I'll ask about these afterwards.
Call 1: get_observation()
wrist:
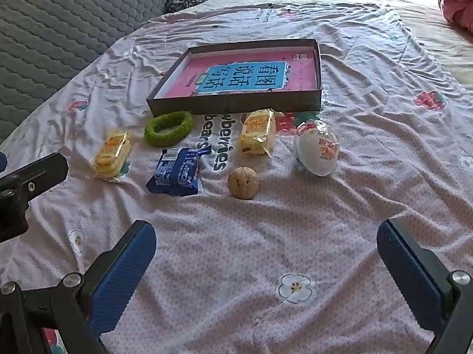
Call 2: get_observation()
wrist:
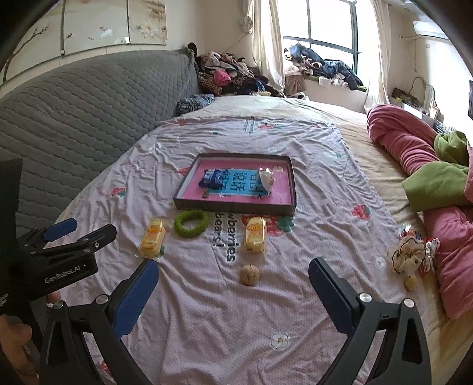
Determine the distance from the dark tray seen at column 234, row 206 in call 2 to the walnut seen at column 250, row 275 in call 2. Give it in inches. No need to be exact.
They're about 7 inches apart.
